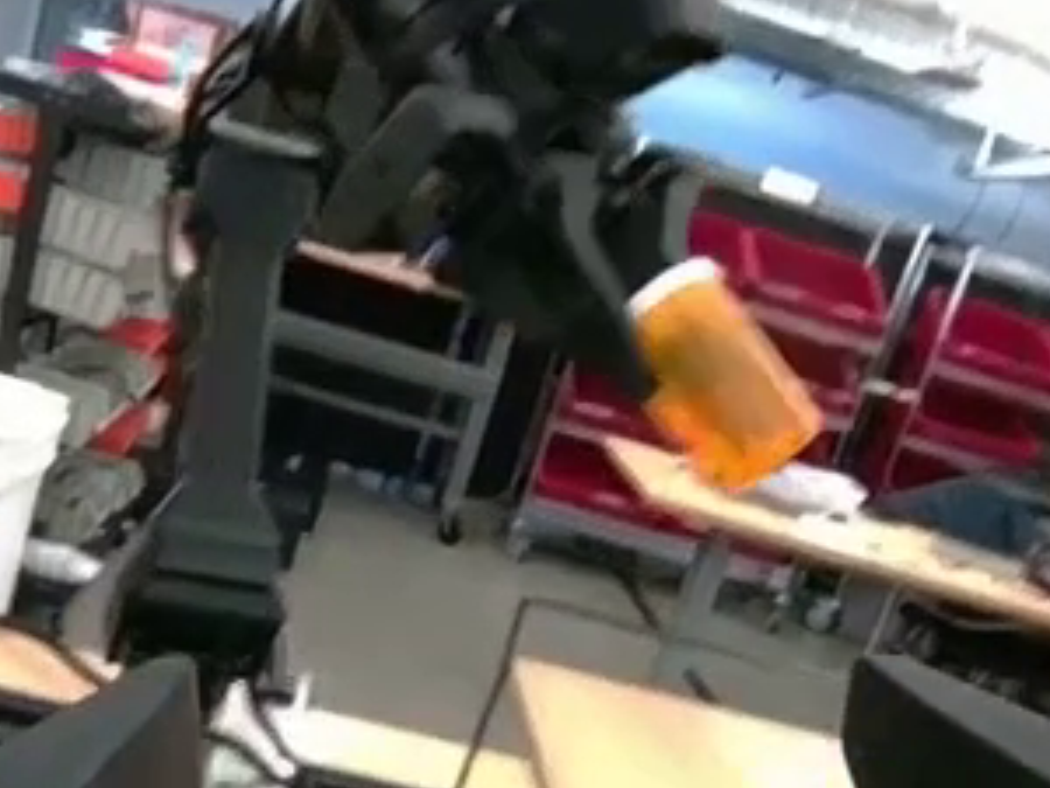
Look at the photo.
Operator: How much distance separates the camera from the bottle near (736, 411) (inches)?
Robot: ~14.1 in.
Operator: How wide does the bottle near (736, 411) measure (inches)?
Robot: ~1.7 in.
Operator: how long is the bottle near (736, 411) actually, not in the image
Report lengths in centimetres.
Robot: ~7.2 cm.
